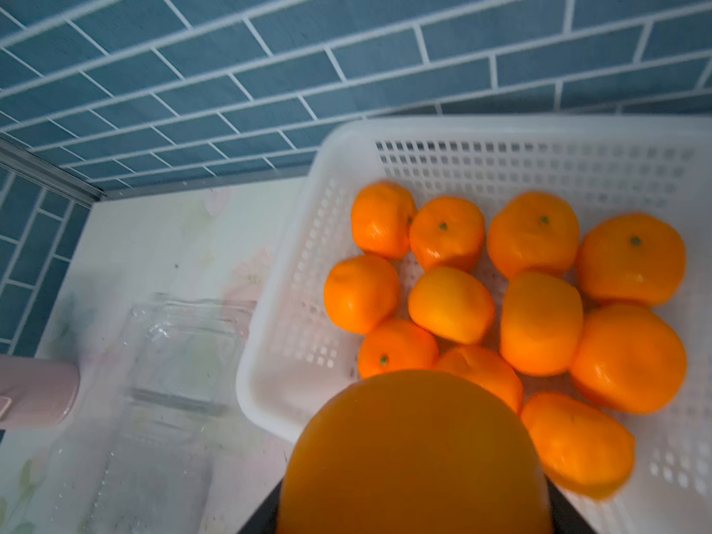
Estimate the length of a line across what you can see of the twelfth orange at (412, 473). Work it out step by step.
True size ≈ 6.2 cm
Endpoints: (286, 473), (543, 473)
Apparent size = 543 − 286 = 257 px
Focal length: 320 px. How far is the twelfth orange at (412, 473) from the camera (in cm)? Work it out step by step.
Distance = focal length × true size ÷ apparent size = 320 × 6.2 ÷ 257 = 7.7 cm
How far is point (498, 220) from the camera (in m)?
0.29
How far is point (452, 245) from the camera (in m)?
0.30
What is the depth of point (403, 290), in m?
0.35
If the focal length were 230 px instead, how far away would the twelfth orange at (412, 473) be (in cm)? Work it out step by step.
Distance = focal length × true size ÷ apparent size = 230 × 6.2 ÷ 257 = 5.5 cm
